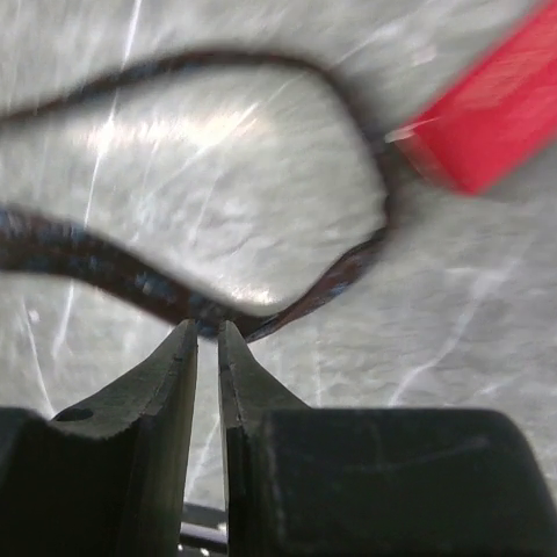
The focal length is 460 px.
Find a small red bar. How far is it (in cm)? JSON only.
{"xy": [519, 99], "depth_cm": 16.7}
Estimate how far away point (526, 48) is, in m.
0.163
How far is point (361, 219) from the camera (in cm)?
24.2
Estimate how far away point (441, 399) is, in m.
0.251
